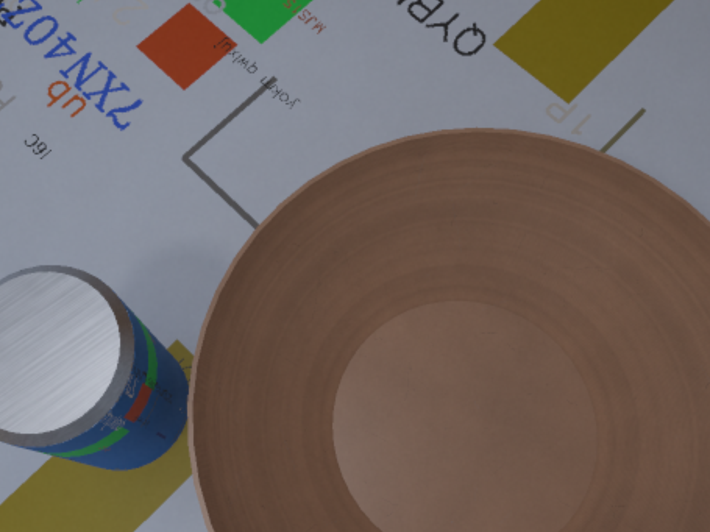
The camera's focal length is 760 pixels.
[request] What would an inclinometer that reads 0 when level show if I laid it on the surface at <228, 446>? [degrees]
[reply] 56
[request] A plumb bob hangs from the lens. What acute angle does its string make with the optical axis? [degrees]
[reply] 19
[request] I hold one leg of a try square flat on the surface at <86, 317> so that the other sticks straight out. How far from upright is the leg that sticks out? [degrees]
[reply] 0
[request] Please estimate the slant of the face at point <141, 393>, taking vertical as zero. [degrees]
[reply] 0
